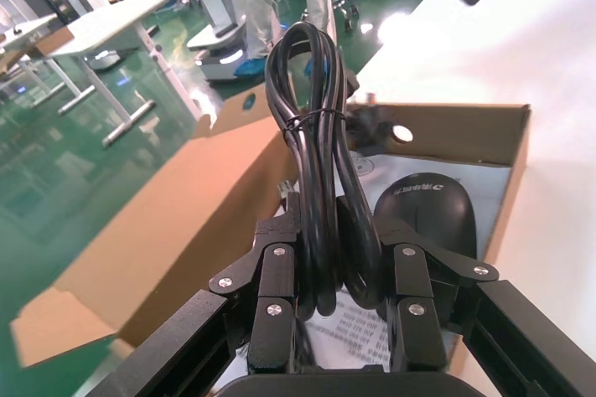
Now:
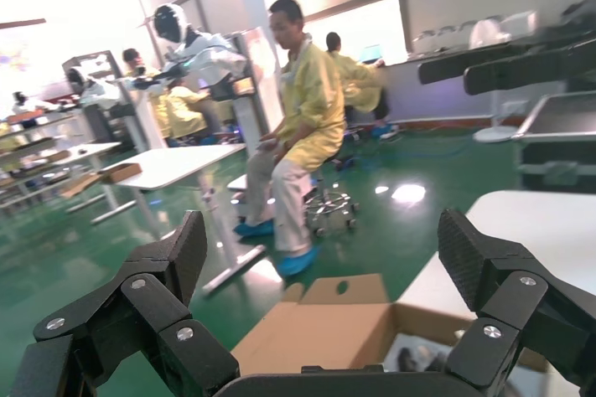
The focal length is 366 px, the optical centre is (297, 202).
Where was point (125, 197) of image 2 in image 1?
[84, 79]
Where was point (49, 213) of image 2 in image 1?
[17, 111]
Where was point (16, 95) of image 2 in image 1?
out of view
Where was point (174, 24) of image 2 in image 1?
out of view
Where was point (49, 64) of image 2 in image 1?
out of view
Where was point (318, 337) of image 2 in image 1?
[212, 167]
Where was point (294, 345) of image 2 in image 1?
[186, 183]
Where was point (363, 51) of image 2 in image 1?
out of view
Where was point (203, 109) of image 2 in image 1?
out of view
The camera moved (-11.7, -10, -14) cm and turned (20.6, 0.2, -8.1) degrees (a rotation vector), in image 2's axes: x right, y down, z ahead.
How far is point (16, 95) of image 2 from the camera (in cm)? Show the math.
Same point in image 1: out of view, so can't triangulate
Depth ~ 485.7 cm
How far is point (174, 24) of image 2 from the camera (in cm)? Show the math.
Same point in image 1: out of view, so can't triangulate
Depth ~ 202.0 cm
